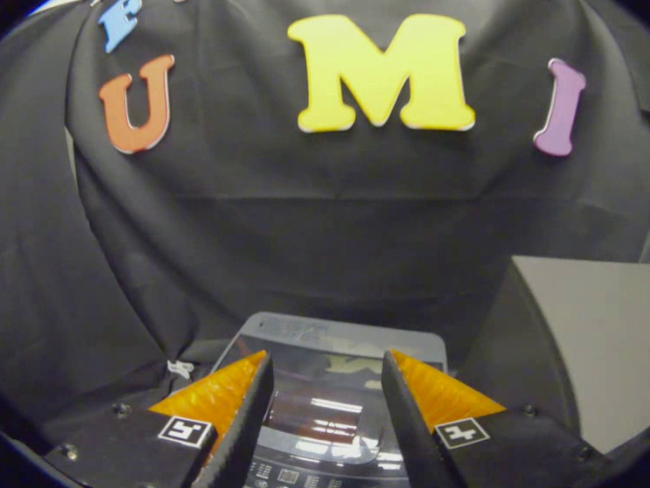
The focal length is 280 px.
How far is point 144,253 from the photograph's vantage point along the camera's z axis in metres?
0.853

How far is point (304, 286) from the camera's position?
31.87 inches

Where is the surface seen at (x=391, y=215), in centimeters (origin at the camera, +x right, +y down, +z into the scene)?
(15.3, -7.7, 63.7)

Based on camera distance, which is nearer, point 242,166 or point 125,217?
point 242,166

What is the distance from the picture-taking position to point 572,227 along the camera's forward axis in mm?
546

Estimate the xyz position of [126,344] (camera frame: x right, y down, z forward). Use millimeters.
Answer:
(-817, 466, 856)

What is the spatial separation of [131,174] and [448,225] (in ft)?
2.997

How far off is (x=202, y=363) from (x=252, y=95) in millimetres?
1256

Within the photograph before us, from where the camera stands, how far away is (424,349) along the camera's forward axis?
39.2 cm

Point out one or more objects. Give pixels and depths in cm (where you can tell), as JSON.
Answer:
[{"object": "washing machine", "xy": [331, 338], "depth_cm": 43.1}, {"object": "control panel", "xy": [313, 477]}, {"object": "large grey box", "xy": [605, 347]}]

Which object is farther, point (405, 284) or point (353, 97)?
point (405, 284)

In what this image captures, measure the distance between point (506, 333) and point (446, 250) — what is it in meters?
0.413

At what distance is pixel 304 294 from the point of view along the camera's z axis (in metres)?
0.829

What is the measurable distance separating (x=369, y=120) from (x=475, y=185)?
287mm

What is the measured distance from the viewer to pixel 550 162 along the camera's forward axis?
1.574 feet

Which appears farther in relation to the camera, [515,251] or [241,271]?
[241,271]

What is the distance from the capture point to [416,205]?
0.613 meters

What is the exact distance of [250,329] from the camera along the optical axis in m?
0.454
